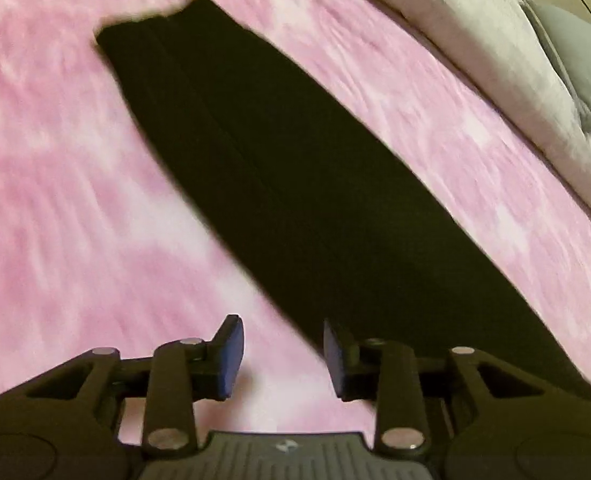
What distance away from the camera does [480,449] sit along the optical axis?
5.6 centimetres

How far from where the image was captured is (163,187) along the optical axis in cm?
20.1

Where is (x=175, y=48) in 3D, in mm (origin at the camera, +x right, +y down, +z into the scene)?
(-78, -125, 231)

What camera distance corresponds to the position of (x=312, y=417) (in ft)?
0.666

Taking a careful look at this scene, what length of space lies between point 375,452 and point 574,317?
51.4 centimetres

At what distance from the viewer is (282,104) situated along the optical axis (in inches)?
10.34

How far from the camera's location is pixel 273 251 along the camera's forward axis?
22.2 cm

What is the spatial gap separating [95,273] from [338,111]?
20.7cm

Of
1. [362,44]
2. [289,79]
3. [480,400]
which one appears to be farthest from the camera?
[362,44]

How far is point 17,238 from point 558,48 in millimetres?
835

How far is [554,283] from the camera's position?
417 mm

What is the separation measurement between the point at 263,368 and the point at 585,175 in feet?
2.082

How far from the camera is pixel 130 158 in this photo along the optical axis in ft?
0.641

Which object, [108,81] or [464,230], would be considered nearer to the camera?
[108,81]

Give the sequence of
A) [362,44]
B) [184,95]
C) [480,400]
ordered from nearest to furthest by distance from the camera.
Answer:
[480,400] → [184,95] → [362,44]

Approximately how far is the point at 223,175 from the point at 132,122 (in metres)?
0.060

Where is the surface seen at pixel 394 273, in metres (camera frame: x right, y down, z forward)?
(0.066, 0.023, 0.262)

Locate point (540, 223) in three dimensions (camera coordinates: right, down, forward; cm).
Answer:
(30.6, -2.1, 43.4)

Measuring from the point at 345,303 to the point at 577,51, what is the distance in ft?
2.326

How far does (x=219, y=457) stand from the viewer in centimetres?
5.8

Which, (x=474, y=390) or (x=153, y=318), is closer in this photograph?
(x=474, y=390)

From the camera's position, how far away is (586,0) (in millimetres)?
1259

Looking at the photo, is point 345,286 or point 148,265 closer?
point 148,265
